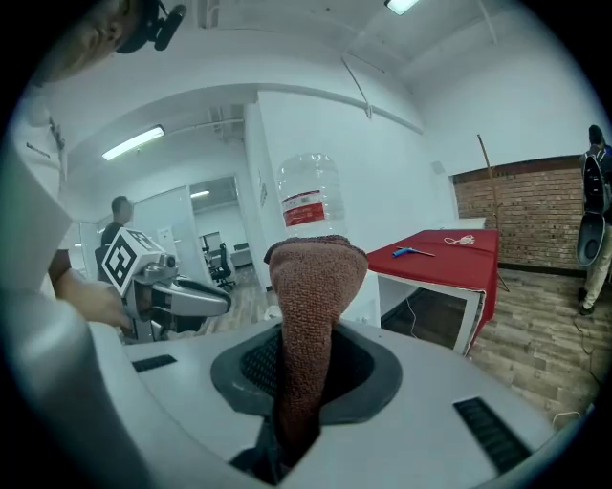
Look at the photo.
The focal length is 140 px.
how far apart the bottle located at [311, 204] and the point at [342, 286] Approximately 40.9 centimetres
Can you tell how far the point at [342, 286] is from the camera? Approximately 8.0 centimetres
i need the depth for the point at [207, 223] Approximately 446.9 centimetres
